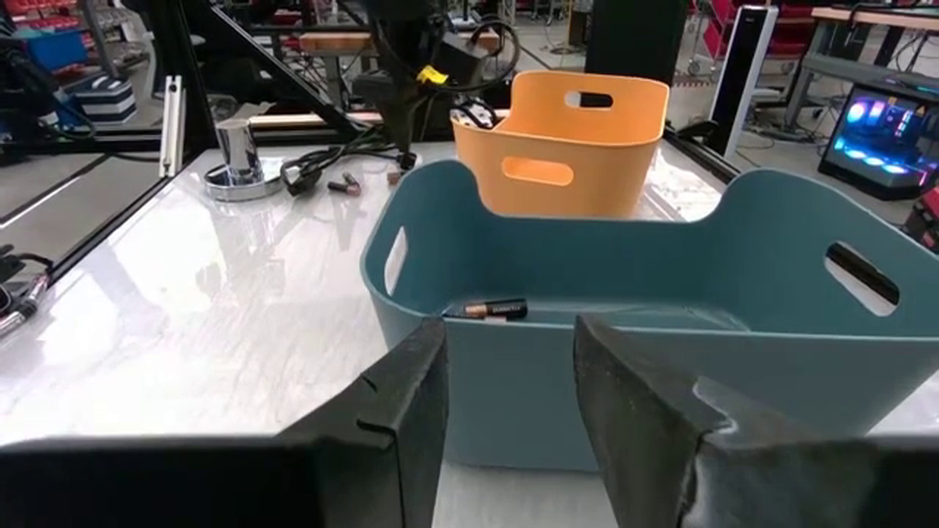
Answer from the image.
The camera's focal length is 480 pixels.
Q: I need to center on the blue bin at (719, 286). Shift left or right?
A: Looks like right.
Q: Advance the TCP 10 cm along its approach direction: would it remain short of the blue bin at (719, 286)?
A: Yes.
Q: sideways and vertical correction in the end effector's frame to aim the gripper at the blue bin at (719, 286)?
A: The gripper should go 17.5 cm to the right and 8.5 cm down.
